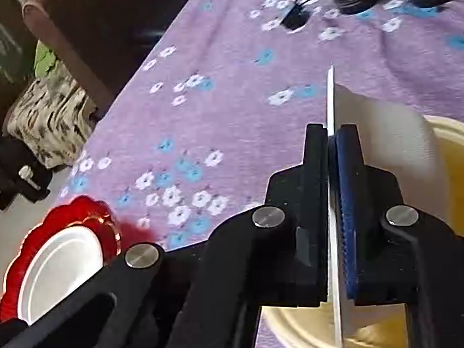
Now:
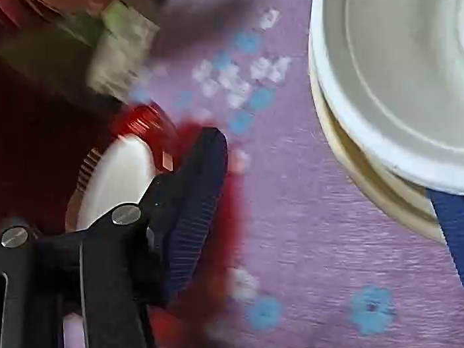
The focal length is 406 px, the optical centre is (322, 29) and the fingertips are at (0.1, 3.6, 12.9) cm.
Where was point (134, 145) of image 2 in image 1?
[83, 236]
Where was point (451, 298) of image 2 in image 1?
out of view
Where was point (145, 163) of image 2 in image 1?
[94, 255]
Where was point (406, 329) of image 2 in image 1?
out of view
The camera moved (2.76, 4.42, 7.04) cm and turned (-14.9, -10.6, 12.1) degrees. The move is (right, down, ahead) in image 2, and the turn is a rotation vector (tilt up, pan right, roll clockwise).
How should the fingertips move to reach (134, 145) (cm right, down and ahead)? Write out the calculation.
In image 1: (83, 236)
Lens distortion: too large to triangulate
Depth ≈ 28.4 cm
Right of the camera ≈ -14.7 cm
Down from the camera ≈ 9.1 cm
From the fingertips = (right, down, depth) - fingertips = (-14.7, 9.1, 28.4) - (0.1, 3.6, 12.9) = (-14.8, 5.5, 15.5) cm
Between the fingers? no
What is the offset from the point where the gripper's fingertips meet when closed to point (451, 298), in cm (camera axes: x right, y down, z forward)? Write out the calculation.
In image 1: out of view, so can't triangulate
Depth ≈ 12.6 cm
Right of the camera ≈ 5.0 cm
Down from the camera ≈ 10.4 cm
From the fingertips = (right, down, depth) - fingertips = (5.0, 10.4, 12.6) - (0.1, 3.6, 12.9) = (4.9, 6.8, -0.3) cm
Between the fingers? no
